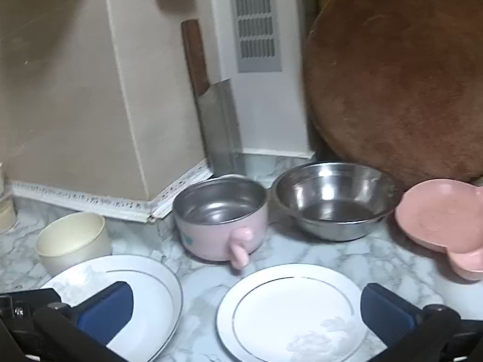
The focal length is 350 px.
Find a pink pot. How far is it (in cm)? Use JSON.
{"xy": [228, 238], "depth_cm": 42.2}
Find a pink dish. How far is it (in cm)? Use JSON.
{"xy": [451, 217], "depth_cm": 48.1}
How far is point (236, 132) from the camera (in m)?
0.618
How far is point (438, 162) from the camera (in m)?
0.524
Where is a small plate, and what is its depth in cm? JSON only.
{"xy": [291, 319], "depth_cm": 35.7}
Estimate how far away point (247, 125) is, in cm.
63.1
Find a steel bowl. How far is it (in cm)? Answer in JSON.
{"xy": [338, 202], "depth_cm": 54.1}
